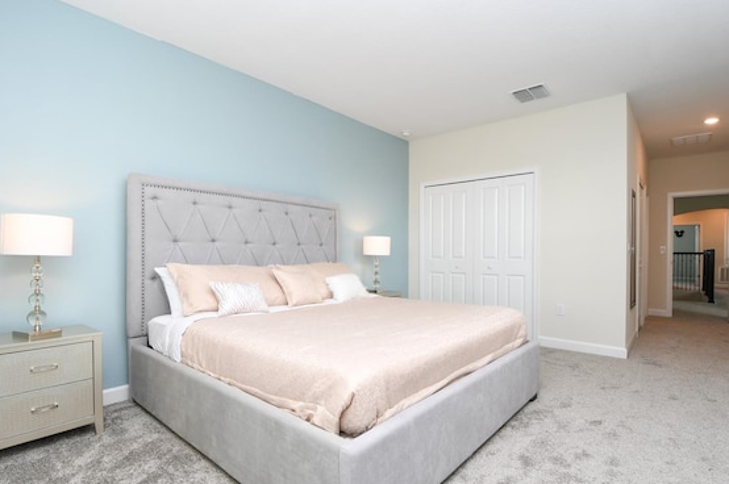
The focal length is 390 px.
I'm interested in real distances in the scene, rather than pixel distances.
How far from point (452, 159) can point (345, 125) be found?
1.45 meters

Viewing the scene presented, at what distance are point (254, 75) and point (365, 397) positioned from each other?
3021mm

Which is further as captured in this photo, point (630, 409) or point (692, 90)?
point (692, 90)

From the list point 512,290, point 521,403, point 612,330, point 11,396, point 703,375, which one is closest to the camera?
point 11,396

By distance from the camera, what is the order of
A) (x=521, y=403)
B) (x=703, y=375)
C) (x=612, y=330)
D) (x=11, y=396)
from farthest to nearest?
1. (x=612, y=330)
2. (x=703, y=375)
3. (x=521, y=403)
4. (x=11, y=396)

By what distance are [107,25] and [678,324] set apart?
23.4 feet

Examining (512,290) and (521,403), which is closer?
(521,403)

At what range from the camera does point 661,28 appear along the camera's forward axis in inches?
97.4

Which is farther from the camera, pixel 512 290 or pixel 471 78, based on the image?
pixel 512 290

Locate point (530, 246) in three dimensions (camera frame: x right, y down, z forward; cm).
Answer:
(185, 5, 423)

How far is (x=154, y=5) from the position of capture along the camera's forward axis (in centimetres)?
250

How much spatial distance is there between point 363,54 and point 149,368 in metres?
2.61

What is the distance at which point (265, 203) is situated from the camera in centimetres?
344

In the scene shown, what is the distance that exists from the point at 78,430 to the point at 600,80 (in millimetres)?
4552

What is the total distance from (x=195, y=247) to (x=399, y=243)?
9.12 ft

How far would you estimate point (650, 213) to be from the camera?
20.4 ft

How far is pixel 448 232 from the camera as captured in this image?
4.95 metres

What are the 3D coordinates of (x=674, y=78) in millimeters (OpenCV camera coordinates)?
(2658, -1403, 3196)

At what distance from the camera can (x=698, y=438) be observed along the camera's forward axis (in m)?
2.06

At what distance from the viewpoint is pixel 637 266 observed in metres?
4.70

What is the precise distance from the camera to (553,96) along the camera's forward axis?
3.67 metres

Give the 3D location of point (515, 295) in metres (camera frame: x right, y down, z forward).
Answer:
(1.72, 0.61, 4.36)

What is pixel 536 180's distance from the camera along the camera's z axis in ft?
13.7
